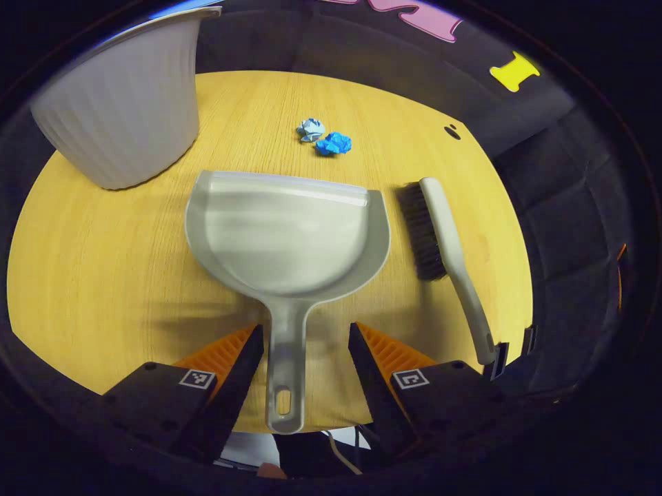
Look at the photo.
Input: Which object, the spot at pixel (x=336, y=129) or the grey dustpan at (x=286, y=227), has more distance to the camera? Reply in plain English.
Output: Comparing the grey dustpan at (x=286, y=227) and the spot at pixel (x=336, y=129), the more distant object is the spot at pixel (x=336, y=129).
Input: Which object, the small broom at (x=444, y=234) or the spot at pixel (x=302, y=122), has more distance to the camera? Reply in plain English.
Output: Comparing the spot at pixel (x=302, y=122) and the small broom at (x=444, y=234), the more distant object is the spot at pixel (x=302, y=122).
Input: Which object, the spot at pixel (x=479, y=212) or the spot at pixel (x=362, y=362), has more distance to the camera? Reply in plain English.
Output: Comparing the spot at pixel (x=362, y=362) and the spot at pixel (x=479, y=212), the more distant object is the spot at pixel (x=479, y=212).
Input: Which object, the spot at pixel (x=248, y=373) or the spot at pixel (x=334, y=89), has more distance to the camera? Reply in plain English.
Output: Comparing the spot at pixel (x=334, y=89) and the spot at pixel (x=248, y=373), the more distant object is the spot at pixel (x=334, y=89).
